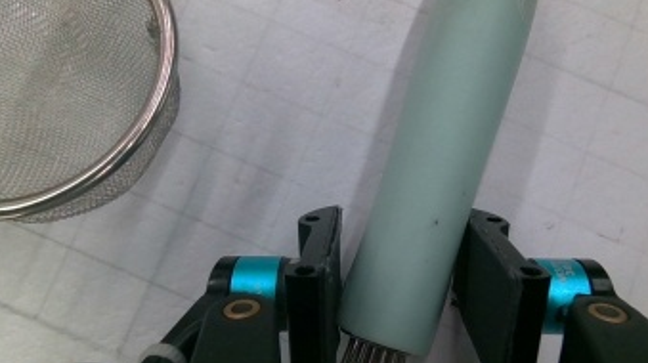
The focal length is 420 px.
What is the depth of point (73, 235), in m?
0.11
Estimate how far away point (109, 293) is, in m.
0.11
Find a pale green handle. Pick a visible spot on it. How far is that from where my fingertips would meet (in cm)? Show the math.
Where the fingertips would meet: pixel (394, 248), depth ≈ 11.4 cm
Pale green handle: pixel (476, 35), depth ≈ 9.4 cm
Forward = object depth − fingertip depth = 9.4 − 11.4 = -2.0 cm
Right of the fingertips ≈ 1.7 cm
Down from the fingertips ≈ -5.0 cm
Total distance = √(forward² + right² + down²) = √((-2.0)² + 1.7² + (-5.0)²) = 5.6 cm
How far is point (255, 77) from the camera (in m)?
0.12
